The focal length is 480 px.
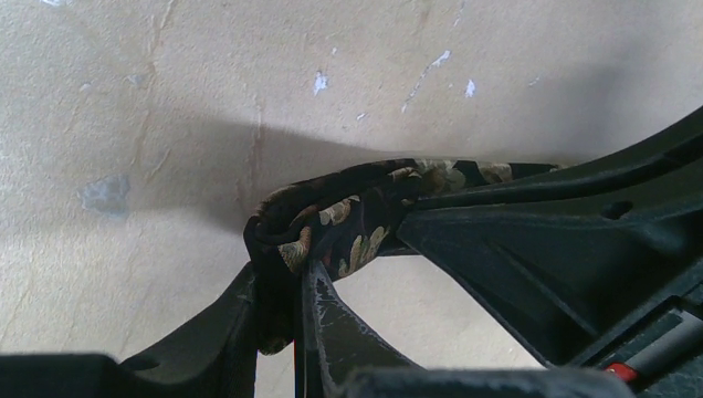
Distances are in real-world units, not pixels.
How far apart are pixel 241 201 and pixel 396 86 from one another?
7.6cm

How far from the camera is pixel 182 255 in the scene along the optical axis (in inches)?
6.94

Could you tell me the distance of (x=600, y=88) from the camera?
246 millimetres

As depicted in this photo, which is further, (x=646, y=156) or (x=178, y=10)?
(x=646, y=156)

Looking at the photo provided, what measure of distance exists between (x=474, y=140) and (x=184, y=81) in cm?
13.1

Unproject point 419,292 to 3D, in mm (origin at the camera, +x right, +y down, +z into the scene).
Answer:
(34, 47, 246)

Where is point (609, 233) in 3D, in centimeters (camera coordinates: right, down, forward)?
(8.0, 1.1, 15.5)

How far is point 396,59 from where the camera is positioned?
0.609ft

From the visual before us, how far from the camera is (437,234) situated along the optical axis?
188 millimetres

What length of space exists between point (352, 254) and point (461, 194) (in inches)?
2.22

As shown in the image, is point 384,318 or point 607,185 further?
point 384,318

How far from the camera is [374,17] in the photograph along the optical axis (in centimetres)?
17.4

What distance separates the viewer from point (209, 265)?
18.3cm

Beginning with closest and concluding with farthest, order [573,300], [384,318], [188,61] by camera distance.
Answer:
[188,61] < [573,300] < [384,318]

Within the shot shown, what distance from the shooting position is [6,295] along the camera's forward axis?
0.496 ft

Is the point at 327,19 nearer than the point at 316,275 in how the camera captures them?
No

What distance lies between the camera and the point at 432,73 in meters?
0.196

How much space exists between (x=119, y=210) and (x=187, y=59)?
57 millimetres

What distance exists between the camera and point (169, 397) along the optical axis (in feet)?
0.145

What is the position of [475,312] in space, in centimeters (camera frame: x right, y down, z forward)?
(6.9, 6.3, 27.4)

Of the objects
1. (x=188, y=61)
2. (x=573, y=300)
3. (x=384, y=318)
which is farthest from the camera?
(x=384, y=318)

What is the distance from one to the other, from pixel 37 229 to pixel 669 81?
31.0 centimetres

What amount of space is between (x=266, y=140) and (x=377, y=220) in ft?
0.164
